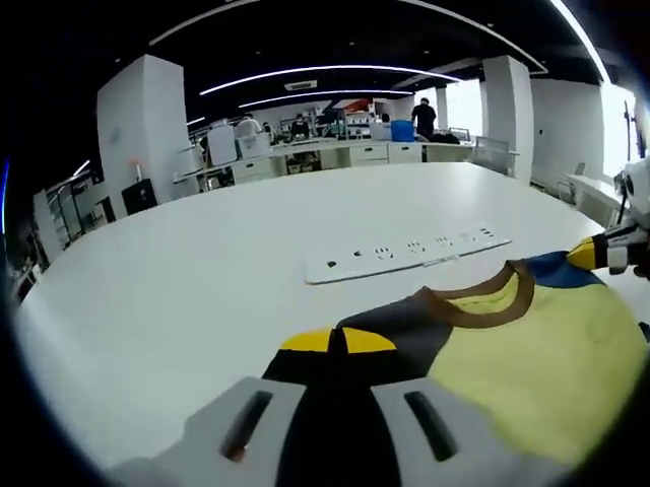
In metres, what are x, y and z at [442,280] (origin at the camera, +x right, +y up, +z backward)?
(0.114, -0.044, -0.205)

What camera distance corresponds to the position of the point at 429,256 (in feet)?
0.798

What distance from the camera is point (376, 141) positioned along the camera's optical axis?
2.199 meters

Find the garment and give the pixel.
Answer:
(529,365)

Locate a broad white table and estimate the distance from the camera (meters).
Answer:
(202, 274), 0.254 meters

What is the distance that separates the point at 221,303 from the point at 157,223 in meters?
0.531

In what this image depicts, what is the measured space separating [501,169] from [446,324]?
2623 millimetres

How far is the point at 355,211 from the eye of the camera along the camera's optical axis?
38.6 cm

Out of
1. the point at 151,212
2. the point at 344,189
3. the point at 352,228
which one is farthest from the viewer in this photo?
the point at 151,212

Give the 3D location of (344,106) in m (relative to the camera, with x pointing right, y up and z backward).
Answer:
(0.280, 3.694, -5.130)

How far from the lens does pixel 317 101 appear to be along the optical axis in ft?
16.705

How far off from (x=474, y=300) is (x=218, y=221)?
18.97 inches

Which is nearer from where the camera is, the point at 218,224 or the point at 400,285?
the point at 400,285

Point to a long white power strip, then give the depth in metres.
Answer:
[406,255], 0.249 metres

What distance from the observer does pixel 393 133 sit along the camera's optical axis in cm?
210.2

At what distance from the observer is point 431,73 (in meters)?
3.683

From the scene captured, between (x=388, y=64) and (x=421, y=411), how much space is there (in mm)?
5579

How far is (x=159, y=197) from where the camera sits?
1708 mm

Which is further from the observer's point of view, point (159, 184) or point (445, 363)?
point (159, 184)

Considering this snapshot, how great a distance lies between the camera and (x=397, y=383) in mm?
60
